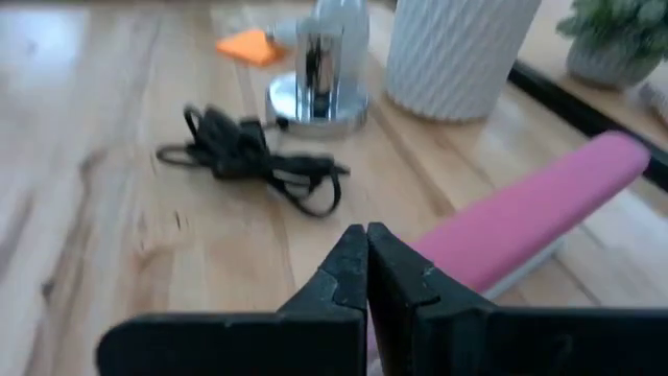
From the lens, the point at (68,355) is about 15.5 centimeters away.
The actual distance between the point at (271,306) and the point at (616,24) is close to 45.5 centimeters.
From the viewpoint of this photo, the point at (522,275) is 20.3 centimeters away.
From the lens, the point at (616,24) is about 36.2 centimeters away.
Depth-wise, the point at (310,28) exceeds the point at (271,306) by 10.2 centimeters.
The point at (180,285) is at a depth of 18.5 centimeters.
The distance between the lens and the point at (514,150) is 30.2 centimeters.
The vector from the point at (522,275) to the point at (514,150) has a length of 13.9 centimeters.
